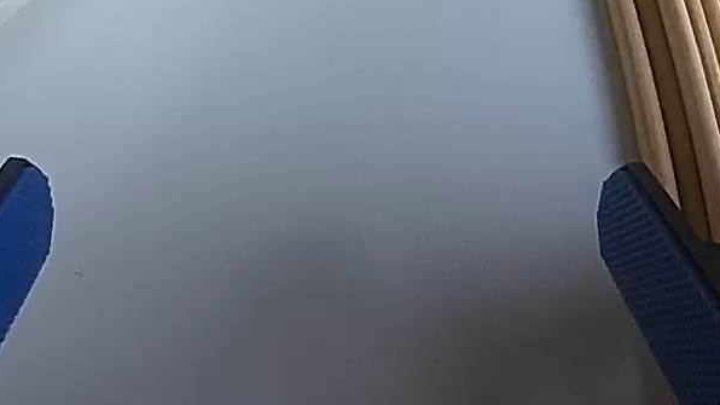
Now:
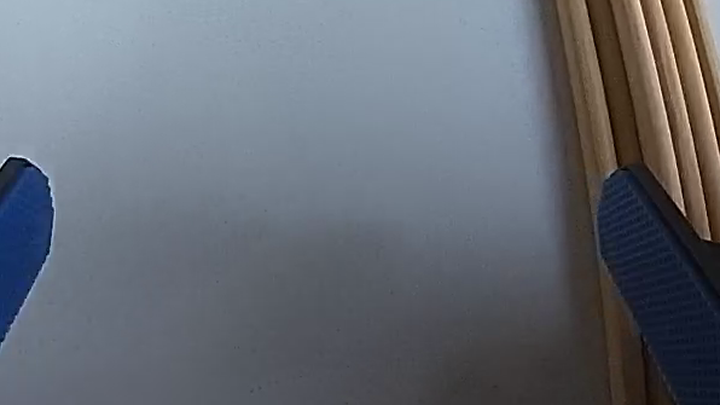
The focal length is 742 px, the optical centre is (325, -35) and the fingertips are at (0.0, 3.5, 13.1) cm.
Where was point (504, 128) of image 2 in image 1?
[568, 132]
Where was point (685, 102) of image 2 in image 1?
out of view
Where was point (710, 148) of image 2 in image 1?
out of view
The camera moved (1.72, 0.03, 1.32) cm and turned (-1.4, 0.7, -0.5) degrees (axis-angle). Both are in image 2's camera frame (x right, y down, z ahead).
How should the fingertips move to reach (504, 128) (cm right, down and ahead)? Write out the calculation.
In image 1: (568, 132)
Lens distortion: too large to triangulate
Depth ≈ 15.8 cm
Right of the camera ≈ 4.0 cm
Down from the camera ≈ 3.6 cm
Offset = (right, down, depth) − fingertips = (4.0, 3.6, 15.8) − (0.0, 3.5, 13.1) = (4.0, 0.1, 2.7) cm
Would closing now pinch that exact spot? no
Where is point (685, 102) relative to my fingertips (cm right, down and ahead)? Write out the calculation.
In image 1: out of view, so can't triangulate
Depth ≈ 16.2 cm
Right of the camera ≈ 8.7 cm
Down from the camera ≈ 3.3 cm
Offset = (right, down, depth) − fingertips = (8.7, 3.3, 16.2) − (0.0, 3.5, 13.1) = (8.7, -0.2, 3.1) cm
Would closing now pinch that exact spot? no
